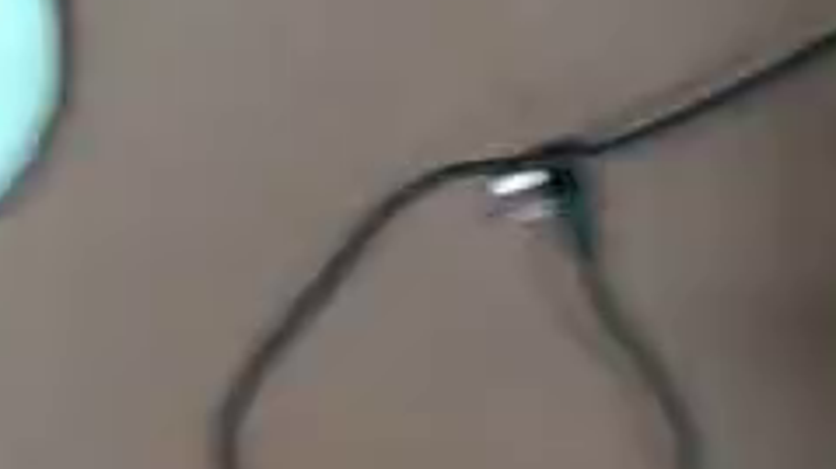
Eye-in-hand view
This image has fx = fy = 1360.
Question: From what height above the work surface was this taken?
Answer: 603 mm

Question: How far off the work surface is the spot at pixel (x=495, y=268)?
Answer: 0 mm

